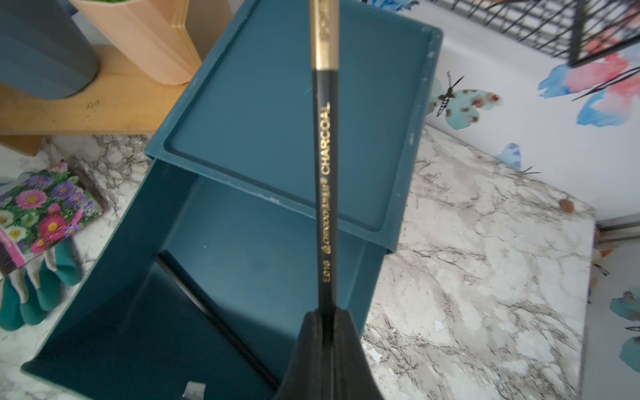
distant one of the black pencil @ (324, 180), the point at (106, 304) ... the point at (106, 304)
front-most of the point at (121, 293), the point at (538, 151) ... the point at (121, 293)
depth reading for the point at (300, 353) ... 0.071 metres
